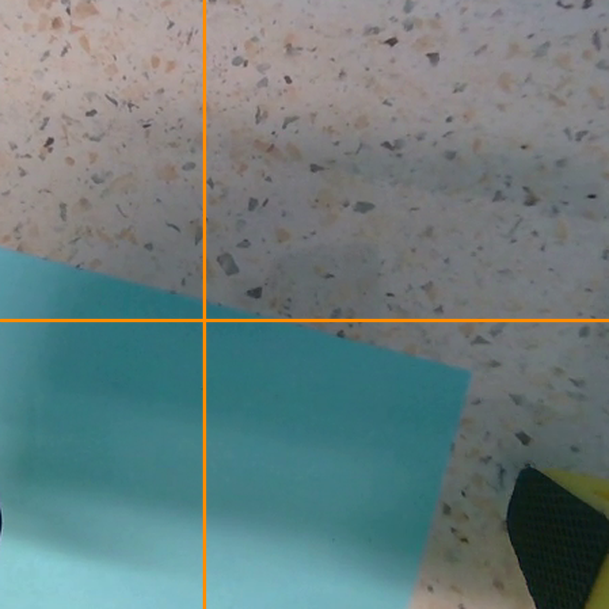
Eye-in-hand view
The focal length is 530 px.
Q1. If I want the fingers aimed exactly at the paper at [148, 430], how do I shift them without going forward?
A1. left: 21 millimeters, up: 2 millimeters

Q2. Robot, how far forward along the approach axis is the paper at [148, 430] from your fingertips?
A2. approximately 16 millimeters

